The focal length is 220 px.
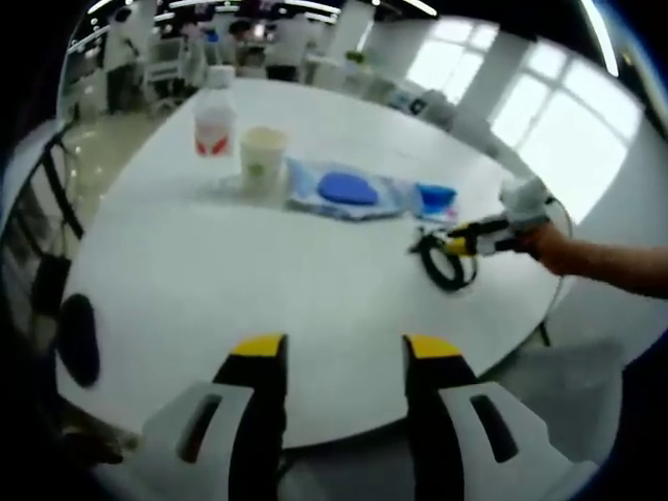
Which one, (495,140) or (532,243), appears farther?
(495,140)

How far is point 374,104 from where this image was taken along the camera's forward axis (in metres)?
0.953

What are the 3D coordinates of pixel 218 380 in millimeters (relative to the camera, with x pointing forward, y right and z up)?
(64, -47, -52)

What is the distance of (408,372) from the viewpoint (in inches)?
3.51

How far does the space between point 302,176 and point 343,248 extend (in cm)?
13.4

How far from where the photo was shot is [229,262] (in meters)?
0.220

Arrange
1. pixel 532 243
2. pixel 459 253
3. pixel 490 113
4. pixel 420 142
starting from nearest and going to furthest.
pixel 532 243 → pixel 459 253 → pixel 420 142 → pixel 490 113

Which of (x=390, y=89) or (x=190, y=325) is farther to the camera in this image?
(x=390, y=89)

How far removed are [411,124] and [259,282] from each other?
1.029 meters

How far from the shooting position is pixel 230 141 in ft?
0.754

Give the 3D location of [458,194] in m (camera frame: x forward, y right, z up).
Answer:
(0.557, 0.330, 0.143)

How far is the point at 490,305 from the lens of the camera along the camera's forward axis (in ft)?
1.042

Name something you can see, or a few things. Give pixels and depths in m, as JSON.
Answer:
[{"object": "cup", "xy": [262, 158], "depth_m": 0.251}, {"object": "bottle", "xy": [212, 121], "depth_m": 0.195}]

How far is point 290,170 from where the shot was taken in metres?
0.317

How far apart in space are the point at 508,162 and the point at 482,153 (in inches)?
43.70

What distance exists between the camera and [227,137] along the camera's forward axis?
0.725ft

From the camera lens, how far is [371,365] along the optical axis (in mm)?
201

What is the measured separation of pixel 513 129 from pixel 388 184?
276.7 centimetres
